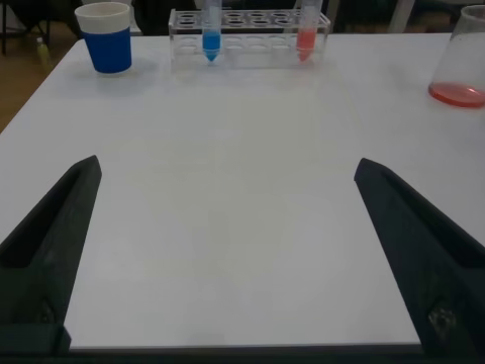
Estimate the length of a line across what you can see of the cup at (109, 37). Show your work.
Physical span ≈ 6.4 cm
Endpoints: (83, 38), (129, 37)
Span in pixels = √((129 - 83)² + (38 - 37)²) = 46 px
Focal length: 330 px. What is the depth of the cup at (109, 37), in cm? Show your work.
Depth = focal length · physical span / span in pixels = 330 · 6.4 / 46 = 45.9 cm
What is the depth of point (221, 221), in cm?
28.8
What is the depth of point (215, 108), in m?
0.429
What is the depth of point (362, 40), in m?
0.608
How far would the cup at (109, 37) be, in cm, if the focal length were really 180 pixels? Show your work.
Depth = focal length · physical span / span in pixels = 180 · 6.4 / 46 = 25.0 cm
